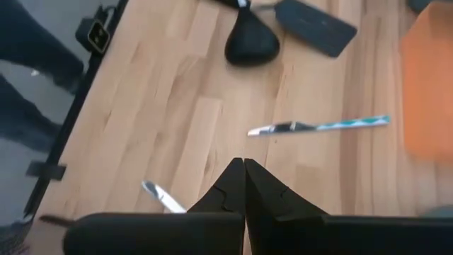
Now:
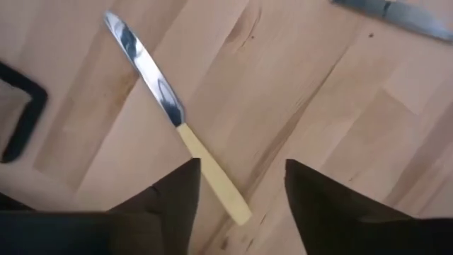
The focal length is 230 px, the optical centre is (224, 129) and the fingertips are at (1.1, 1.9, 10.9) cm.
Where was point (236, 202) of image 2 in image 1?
out of view
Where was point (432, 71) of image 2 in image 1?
[318, 146]
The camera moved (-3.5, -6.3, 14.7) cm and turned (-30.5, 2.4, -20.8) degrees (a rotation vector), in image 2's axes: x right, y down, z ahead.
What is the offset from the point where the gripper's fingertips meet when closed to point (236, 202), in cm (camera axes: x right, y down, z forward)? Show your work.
Same point in image 1: out of view, so can't triangulate
Estimated depth: about 21.4 cm
Right of the camera = (x - centre x) * depth / focal length = (236 - 224) * 21.4 / 230 = 1.1 cm
Down from the camera = (y - centre y) * depth / focal length = (202 - 129) * 21.4 / 230 = 6.8 cm
From the fingertips = (right, down, depth) - fingertips = (1.1, 6.8, 21.4) - (1.1, 1.9, 10.9) = (0.0, 4.9, 10.5) cm
Between the fingers? no
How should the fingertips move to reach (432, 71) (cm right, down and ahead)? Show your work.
Same point in image 1: (318, 146)
Lens distortion: small
Without the rotation = (318, 146) rotated by (30.5, -2.4, 20.8) degrees = (323, 54)
Parallax in x = 323 - 432 = -109 px
Pixels from centre = 323 - 224 = 99 px
Depth = (focal length * move right - pixels from centre * move ahead) / parallax = (230 * (-3.5) - 99 * 14.7) / (-109) = (-805 - 1455.3) / (-109) = -2260.3 / (-109) = 20.7 cm
Right of the camera: about 18.9 cm
Down from the camera: about -5.3 cm
From the fingertips = (right, down, depth) - fingertips = (18.9, -5.3, 20.7) - (1.1, 1.9, 10.9) = (17.8, -7.2, 9.8) cm
Between the fingers? no
